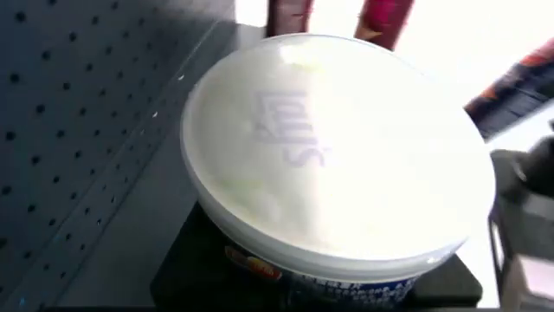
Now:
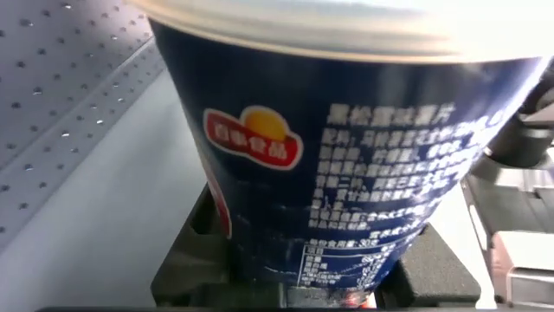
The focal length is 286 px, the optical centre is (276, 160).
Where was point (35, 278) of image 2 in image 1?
[130, 275]
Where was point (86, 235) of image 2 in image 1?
[166, 237]
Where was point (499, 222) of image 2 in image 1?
[521, 247]
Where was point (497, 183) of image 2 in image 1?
[525, 208]
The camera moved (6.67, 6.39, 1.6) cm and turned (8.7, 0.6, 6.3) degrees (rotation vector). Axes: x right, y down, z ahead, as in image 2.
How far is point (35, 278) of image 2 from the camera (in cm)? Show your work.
Match in image 1: (130, 275)
Lens distortion: small
With the camera's turn undone = (130, 275) rotated by (-8.7, -0.6, -6.3) degrees = (131, 347)
Shift in x = 131 - 35 = 96 px
Pixels from centre = 131 - 276 = -145 px
Depth = (focal length · move right - pixels from centre · move ahead) / shift = (286 · 6.67 - (-145) · 1.6) / 96 = (1907.62 - (-232)) / 96 = 2139.62 / 96 = 22.3 cm
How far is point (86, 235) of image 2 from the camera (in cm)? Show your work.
Match in image 1: (166, 237)
Lens distortion: small
With the camera's turn undone = (166, 237) rotated by (-8.7, -0.6, -6.3) degrees = (168, 299)
Shift in x = 168 - 86 = 82 px
Pixels from centre = 168 - 276 = -108 px
Depth = (focal length · move right - pixels from centre · move ahead) / shift = (286 · 6.67 - (-108) · 1.6) / 82 = (1907.62 - (-172.8)) / 82 = 2080.42 / 82 = 25.4 cm
